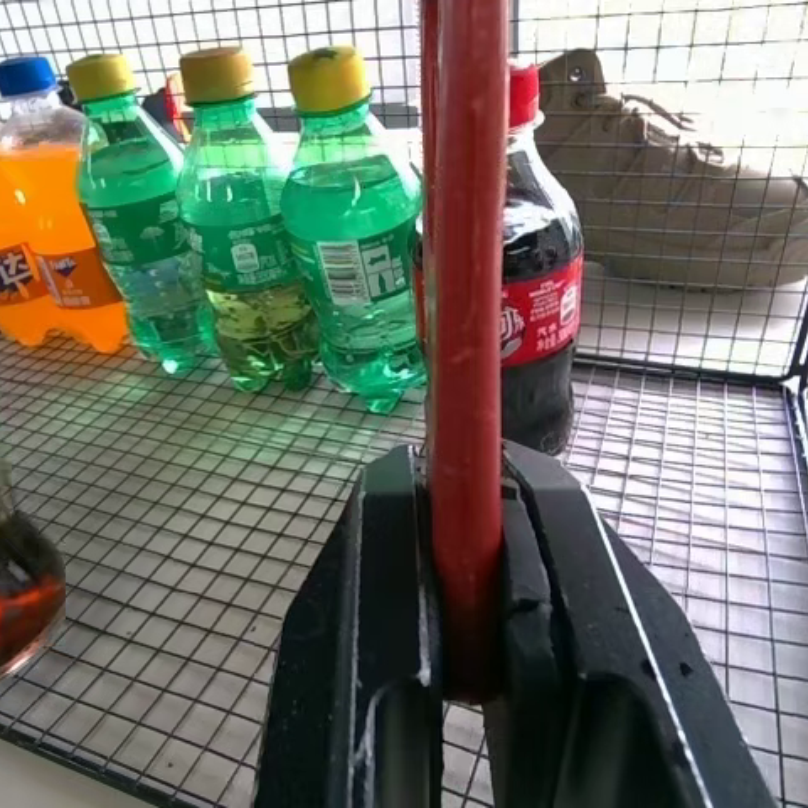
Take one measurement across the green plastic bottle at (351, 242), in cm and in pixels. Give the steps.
Actual size ≈ 14.6 cm
Endpoints: (346, 47), (356, 392)
Size in the image = √((356 − 346)² + (392 − 47)²) = 345 px
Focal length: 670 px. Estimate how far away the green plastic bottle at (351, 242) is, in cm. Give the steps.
Depth = focal length × actual size / size in the image = 670 × 14.6 / 345 = 28.4 cm
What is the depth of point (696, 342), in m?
0.35
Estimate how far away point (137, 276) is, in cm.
34.2
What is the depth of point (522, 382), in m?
0.24
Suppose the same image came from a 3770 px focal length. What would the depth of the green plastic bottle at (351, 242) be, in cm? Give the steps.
Depth = focal length × actual size / size in the image = 3770 × 14.6 / 345 = 159.5 cm
